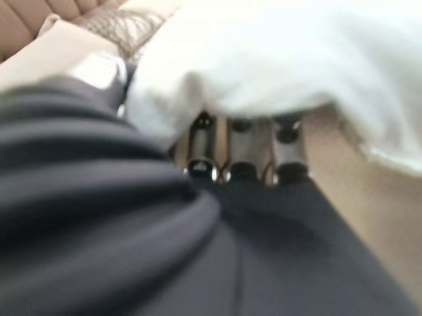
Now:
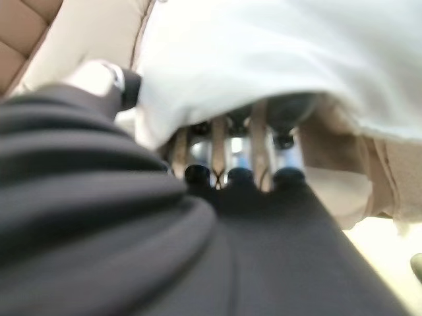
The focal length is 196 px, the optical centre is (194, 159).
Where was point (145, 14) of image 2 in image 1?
hidden
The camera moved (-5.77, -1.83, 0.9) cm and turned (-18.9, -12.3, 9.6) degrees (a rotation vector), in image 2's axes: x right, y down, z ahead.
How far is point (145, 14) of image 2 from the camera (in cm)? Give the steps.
Same point in image 1: hidden, so can't triangulate
Depth by eye ≈ 56.3 cm
